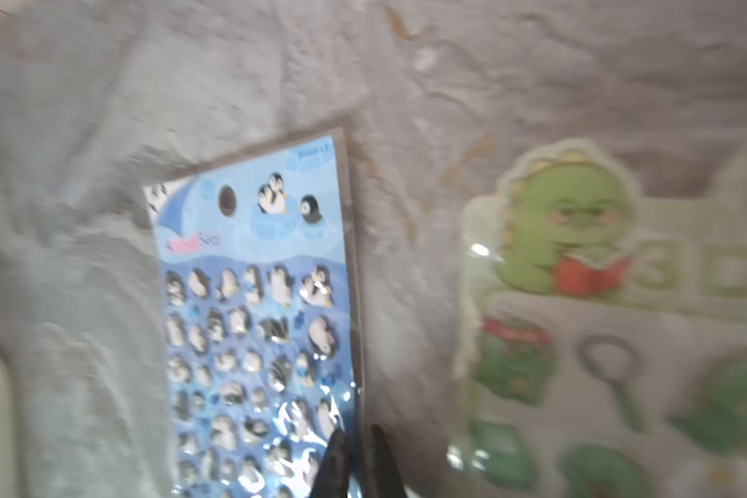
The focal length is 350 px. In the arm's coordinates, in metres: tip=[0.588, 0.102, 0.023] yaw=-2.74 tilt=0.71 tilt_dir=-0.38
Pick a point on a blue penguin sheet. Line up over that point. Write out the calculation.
Blue penguin sheet: at (255, 355)
Where the gripper would land: (366, 451)
Gap right in the image ≈ -0.043 m
Gap up in the image ≈ 0.019 m
Image right, in the arm's axes = (cos(yaw), sin(yaw)) = (cos(-2.74), sin(-2.74)) = (-0.920, -0.391)
Image up, in the arm's axes = (-sin(yaw), cos(yaw)) = (0.391, -0.920)
Move = gap right · image right + gap up · image up = -0.043 · (-0.920, -0.391) + 0.019 · (0.391, -0.920) = (0.047, -0.001) m
Target = tip + move = (0.588, 0.102) + (0.047, -0.001) = (0.635, 0.101) m
Length of the move = √(0.047² + (-0.001)²) = 0.047 m
Lined up to begin with (within 0.02 m)? 0.047 ≥ 0.02, so no
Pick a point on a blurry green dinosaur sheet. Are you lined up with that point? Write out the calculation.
Blurry green dinosaur sheet: at (634, 377)
Where the gripper would land: (366, 451)
Gap right in the image ≈ 0.059 m
Gap up in the image ≈ 0.028 m
Image right, in the arm's axes = (cos(yaw), sin(yaw)) = (cos(-2.74), sin(-2.74)) = (-0.920, -0.391)
Image up, in the arm's axes = (-sin(yaw), cos(yaw)) = (0.391, -0.920)
Move = gap right · image right + gap up · image up = 0.059 · (-0.920, -0.391) + 0.028 · (0.391, -0.920) = (-0.043, -0.049) m
Target = tip + move = (0.588, 0.102) + (-0.043, -0.049) = (0.545, 0.053) m
Length of the move = √((-0.043)² + (-0.049)²) = 0.065 m
Lined up (within 0.02 m)? 0.065 ≥ 0.02, so no
